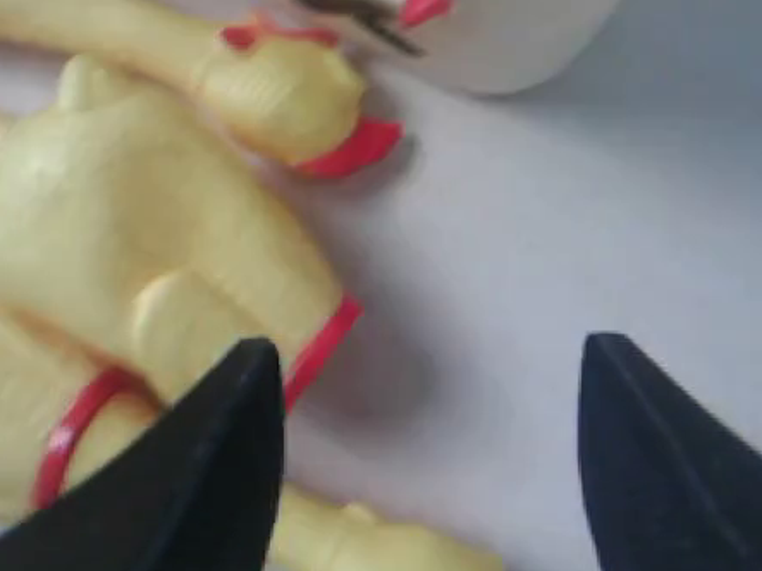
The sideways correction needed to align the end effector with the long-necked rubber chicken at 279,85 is 5.0 cm to the left.
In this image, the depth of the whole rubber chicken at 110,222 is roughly 24.5 cm.
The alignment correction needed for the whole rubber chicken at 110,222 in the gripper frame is 9.0 cm to the left and 2.8 cm down.
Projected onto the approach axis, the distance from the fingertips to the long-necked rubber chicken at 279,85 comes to 18.9 cm.
